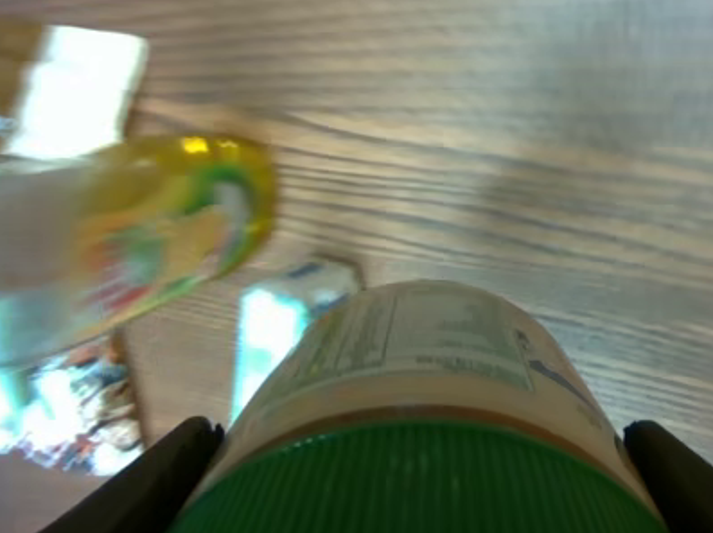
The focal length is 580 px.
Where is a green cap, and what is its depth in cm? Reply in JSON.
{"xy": [410, 490], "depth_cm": 6.1}
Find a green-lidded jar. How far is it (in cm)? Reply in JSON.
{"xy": [426, 449], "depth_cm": 6.5}
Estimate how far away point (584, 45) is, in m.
0.213
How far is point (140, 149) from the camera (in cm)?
19.9
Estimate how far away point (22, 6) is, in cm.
26.8
